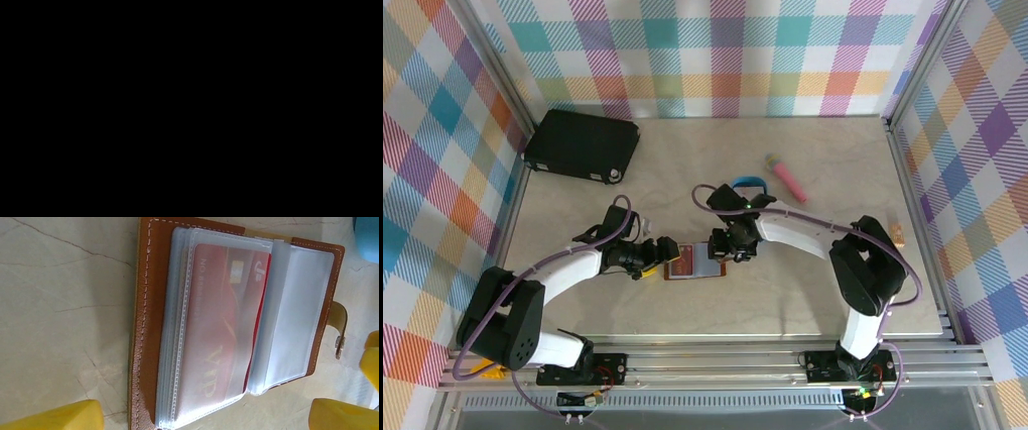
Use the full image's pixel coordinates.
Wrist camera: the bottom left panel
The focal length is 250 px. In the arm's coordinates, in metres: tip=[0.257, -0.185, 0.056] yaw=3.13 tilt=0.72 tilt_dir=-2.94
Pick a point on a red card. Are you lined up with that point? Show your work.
Red card: pixel (219, 329)
Going straight down, the gripper lands at: (161, 380)
Error right in the picture ≈ 0.032 m
Error up in the picture ≈ 0.017 m
Picture right, in the arm's axes = (cos(yaw), sin(yaw)) = (cos(3.13), sin(3.13)) = (-1.000, 0.012)
Picture up, in the arm's axes = (-sin(yaw), cos(yaw)) = (-0.012, -1.000)
Move = error right · picture right + error up · picture up = 0.032 · (-1.000, 0.012) + 0.017 · (-0.012, -1.000) = (-0.032, -0.017) m
New position = tip + move = (0.257, -0.185) + (-0.032, -0.017) = (0.225, -0.202) m
Length of the move = √((-0.032)² + (-0.017)²) = 0.036 m
Lined up (within 0.02 m)? 0.036 ≥ 0.02, so no
